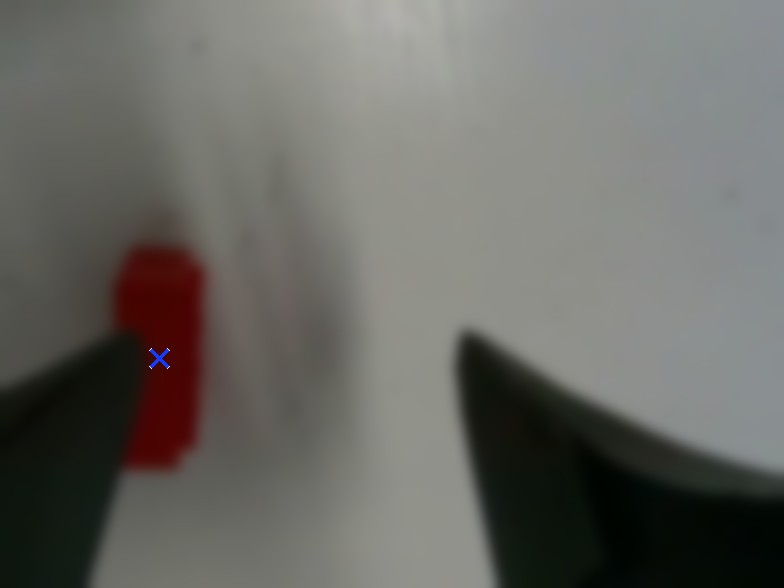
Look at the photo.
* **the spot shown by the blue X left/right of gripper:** left
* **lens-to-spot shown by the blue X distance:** 18.6 centimeters
